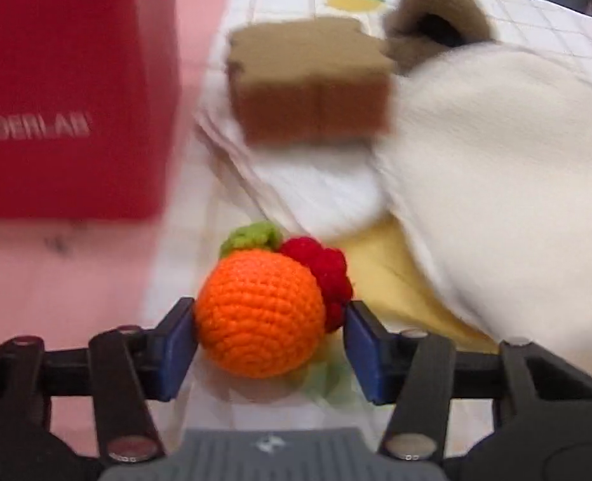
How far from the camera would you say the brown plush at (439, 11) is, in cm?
approx. 20.5 cm

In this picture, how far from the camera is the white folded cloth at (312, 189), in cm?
approx. 19.2 cm

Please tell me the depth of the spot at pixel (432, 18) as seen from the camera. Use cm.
approx. 21.8 cm

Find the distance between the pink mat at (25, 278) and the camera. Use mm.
approx. 173 mm

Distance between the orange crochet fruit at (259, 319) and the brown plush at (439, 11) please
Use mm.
approx. 177 mm

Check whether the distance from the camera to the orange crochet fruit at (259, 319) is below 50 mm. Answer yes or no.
no

